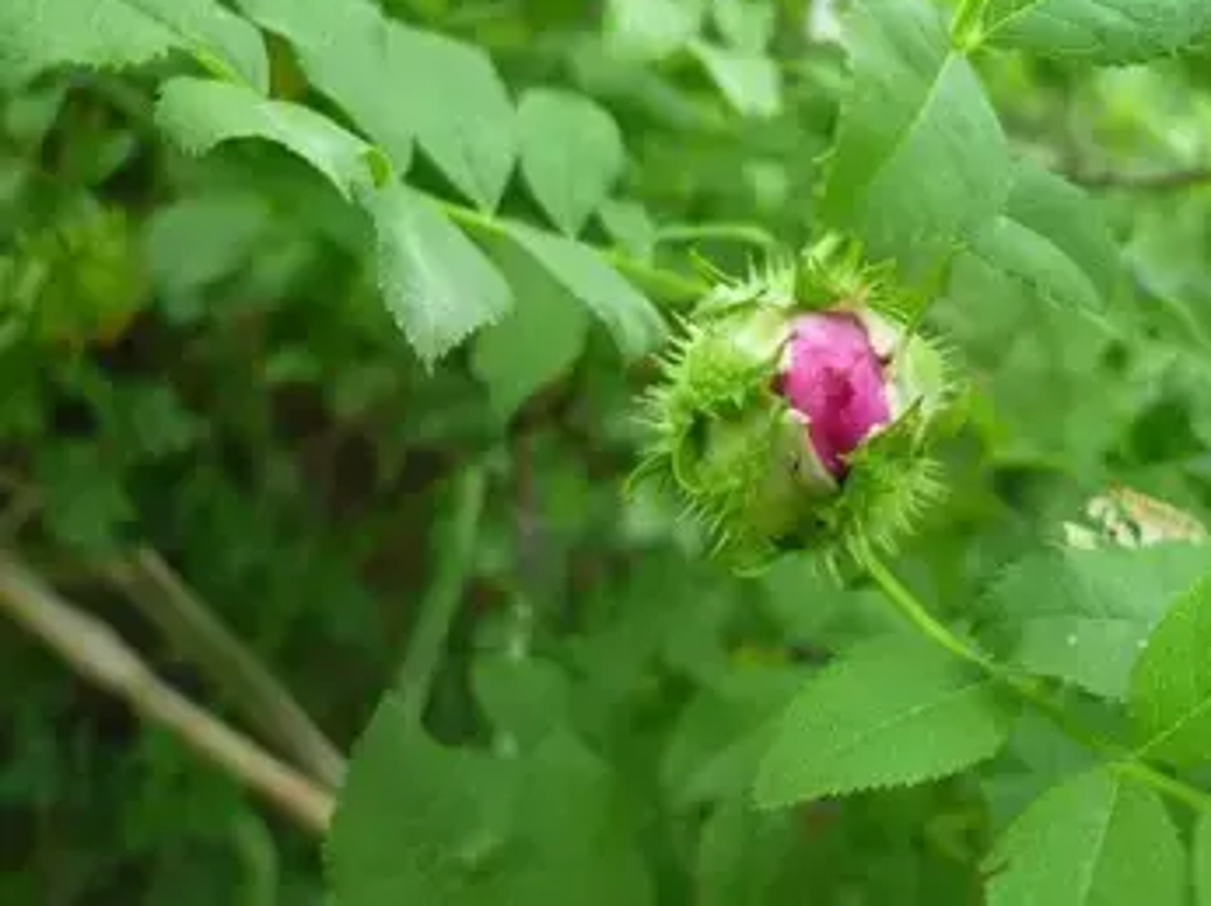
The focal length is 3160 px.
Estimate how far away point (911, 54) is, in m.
0.304
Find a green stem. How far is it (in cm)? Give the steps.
Location: (442, 592)
Opposite edges: (411, 708), (477, 473)
Apparent size = √((477 − 411)² + (708 − 473)²) = 244 px
Physical size ≈ 4.0 cm
Distance = focal length × physical size / apparent size = 3160 × 4.0 / 244 = 51.8 cm
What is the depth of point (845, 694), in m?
0.310
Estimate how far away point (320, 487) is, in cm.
57.3
